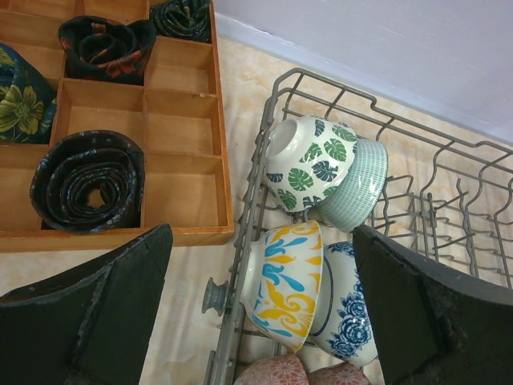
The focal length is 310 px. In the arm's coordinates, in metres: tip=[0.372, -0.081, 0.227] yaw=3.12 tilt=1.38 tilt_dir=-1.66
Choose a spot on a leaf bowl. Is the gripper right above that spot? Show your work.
Leaf bowl: pixel (310, 150)
Where the gripper would land: (215, 286)
Offset right in the picture ≈ 0.078 m
Offset up in the picture ≈ 0.130 m
Picture right, in the arm's axes = (cos(yaw), sin(yaw)) = (cos(3.12), sin(3.12)) = (-1.000, 0.022)
Picture up, in the arm's axes = (-sin(yaw), cos(yaw)) = (-0.022, -1.000)
Move = offset right × picture right + offset up × picture up = 0.078 × (-1.000, 0.022) + 0.130 × (-0.022, -1.000) = (-0.081, -0.128) m
Target = tip + move = (0.372, -0.081) + (-0.081, -0.128) = (0.291, -0.209) m
Length of the move = √((-0.081)² + (-0.128)²) = 0.151 m
Lined up (within 0.02 m)? 0.151 ≥ 0.02, so no
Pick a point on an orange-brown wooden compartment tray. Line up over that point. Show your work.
Orange-brown wooden compartment tray: pixel (171, 115)
Where the gripper would land: (215, 286)
Offset right in the picture ≈ -0.061 m
Offset up in the picture ≈ 0.220 m
Picture right, in the arm's axes = (cos(yaw), sin(yaw)) = (cos(3.12), sin(3.12)) = (-1.000, 0.022)
Picture up, in the arm's axes = (-sin(yaw), cos(yaw)) = (-0.022, -1.000)
Move = offset right × picture right + offset up × picture up = -0.061 × (-1.000, 0.022) + 0.220 × (-0.022, -1.000) = (0.056, -0.221) m
Target = tip + move = (0.372, -0.081) + (0.056, -0.221) = (0.428, -0.302) m
Length of the move = √(0.056² + (-0.221)²) = 0.228 m
Lined up before moving (within 0.02 m)? 0.228 ≥ 0.02, so no
